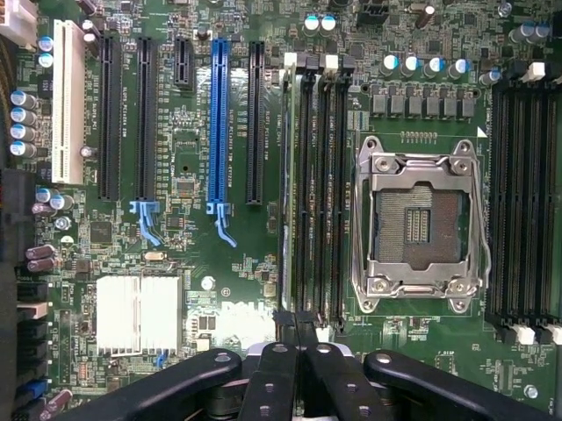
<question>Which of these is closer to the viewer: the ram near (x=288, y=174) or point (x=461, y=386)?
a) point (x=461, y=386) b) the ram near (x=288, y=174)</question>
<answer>a) point (x=461, y=386)</answer>
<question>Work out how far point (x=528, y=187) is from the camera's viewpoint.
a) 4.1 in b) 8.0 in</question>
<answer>b) 8.0 in</answer>
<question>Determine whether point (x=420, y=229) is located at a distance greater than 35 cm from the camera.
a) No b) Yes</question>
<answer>a) No</answer>
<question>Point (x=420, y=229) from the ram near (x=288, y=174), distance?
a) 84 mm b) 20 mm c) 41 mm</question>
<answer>a) 84 mm</answer>
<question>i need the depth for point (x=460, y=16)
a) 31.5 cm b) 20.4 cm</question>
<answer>b) 20.4 cm</answer>
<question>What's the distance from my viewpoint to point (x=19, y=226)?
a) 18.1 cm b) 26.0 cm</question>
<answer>a) 18.1 cm</answer>
